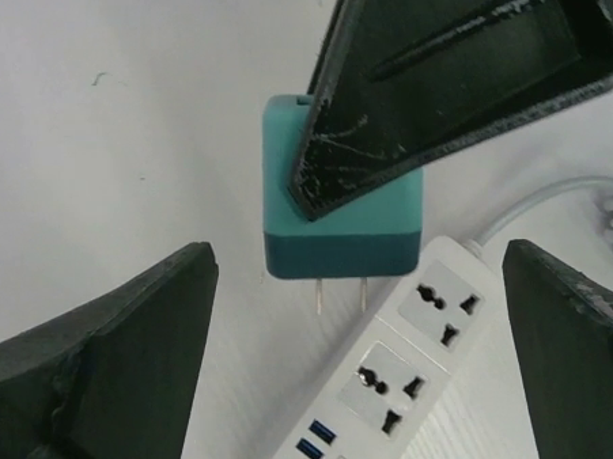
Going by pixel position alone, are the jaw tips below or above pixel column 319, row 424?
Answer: above
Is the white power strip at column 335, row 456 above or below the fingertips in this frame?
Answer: below
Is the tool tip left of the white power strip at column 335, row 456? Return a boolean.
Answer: false
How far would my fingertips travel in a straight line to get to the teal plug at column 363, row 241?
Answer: approximately 4 mm
